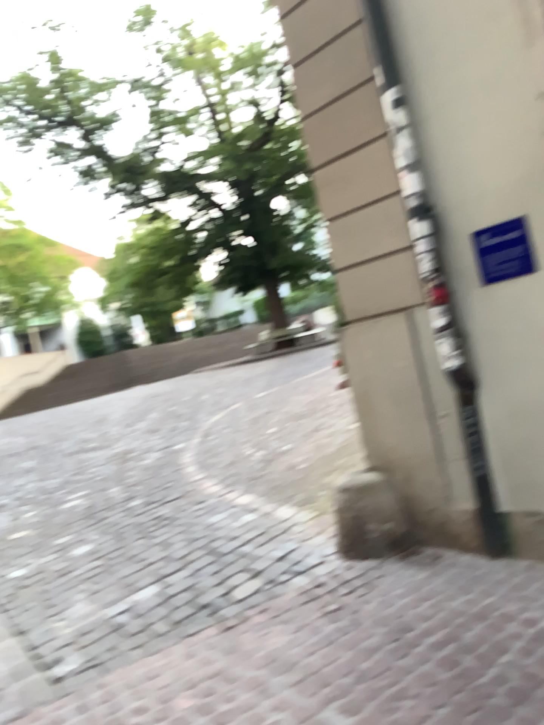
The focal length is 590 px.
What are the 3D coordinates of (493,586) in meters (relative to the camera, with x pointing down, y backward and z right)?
(1.09, -2.88, 1.06)

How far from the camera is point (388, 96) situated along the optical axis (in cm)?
316

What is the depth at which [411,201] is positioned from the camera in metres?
3.19

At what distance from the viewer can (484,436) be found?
318 cm

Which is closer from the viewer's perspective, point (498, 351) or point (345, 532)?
point (498, 351)

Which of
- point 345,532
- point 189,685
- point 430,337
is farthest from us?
point 345,532

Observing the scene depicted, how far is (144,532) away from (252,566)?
1323 millimetres

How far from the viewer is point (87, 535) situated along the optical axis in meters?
4.86

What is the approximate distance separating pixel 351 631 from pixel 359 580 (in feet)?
1.62

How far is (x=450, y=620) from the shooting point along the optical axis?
8.73ft

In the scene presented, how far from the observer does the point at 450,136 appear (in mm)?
3053

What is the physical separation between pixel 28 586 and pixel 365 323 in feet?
9.38

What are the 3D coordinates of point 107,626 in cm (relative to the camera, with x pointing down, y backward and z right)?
(144, -322, -90)

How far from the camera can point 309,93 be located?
3602 millimetres

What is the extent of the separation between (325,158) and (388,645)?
2.66 m

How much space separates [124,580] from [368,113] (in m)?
3.20

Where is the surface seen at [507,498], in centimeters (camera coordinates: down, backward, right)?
(73, -315, 124)

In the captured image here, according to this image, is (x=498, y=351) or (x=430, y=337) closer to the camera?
(x=498, y=351)

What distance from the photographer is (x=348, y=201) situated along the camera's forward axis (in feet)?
11.6

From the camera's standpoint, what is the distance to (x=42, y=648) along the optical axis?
10.2 feet

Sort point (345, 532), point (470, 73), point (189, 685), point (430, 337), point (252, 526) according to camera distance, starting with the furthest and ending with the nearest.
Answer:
point (252, 526)
point (345, 532)
point (430, 337)
point (470, 73)
point (189, 685)

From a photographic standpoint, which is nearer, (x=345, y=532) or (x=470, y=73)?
(x=470, y=73)

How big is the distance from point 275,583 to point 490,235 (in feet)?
7.30
